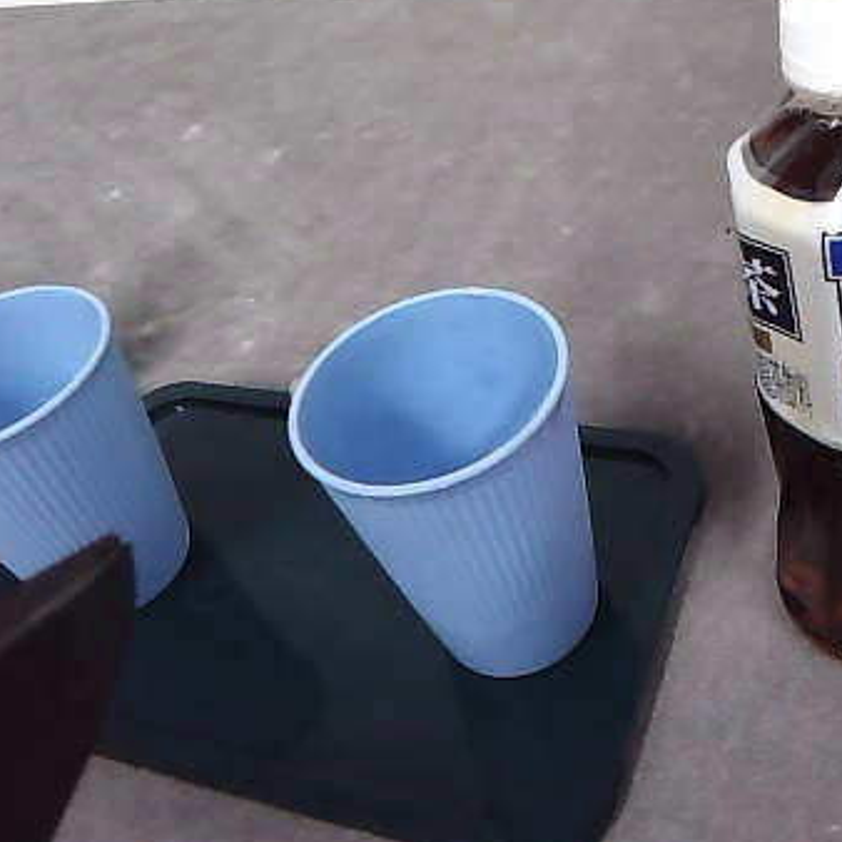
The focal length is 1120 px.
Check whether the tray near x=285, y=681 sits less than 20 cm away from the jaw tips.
No.
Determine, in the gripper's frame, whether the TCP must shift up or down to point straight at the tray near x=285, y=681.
Down.
